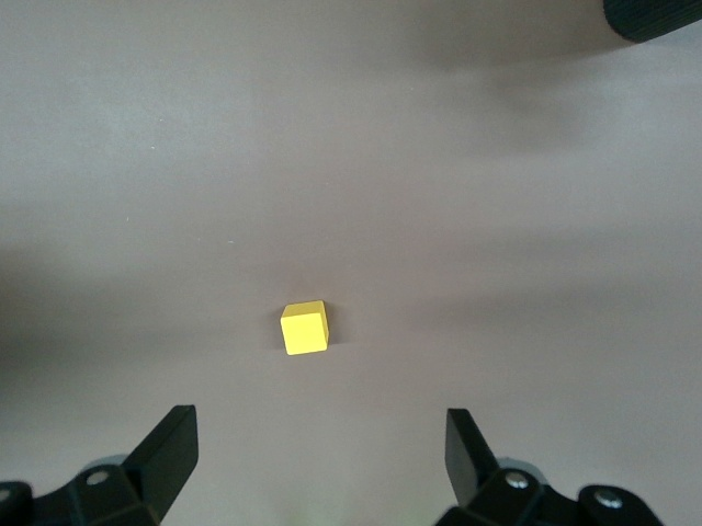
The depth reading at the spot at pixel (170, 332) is 56.6 cm.
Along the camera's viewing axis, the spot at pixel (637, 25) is 43.5 cm out.
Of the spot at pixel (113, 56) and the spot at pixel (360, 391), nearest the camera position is the spot at pixel (113, 56).
